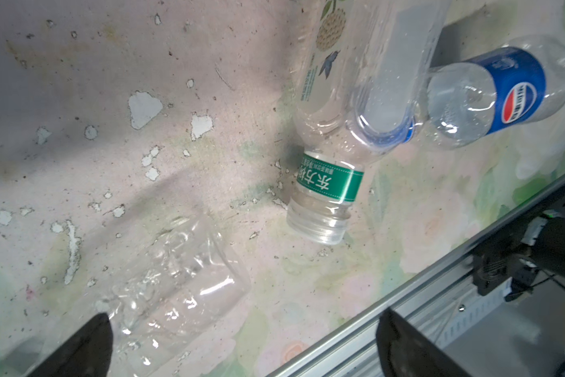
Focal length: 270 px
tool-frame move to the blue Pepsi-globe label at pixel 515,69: 18.5 cm right, then 5.7 cm up, then 12.9 cm forward.
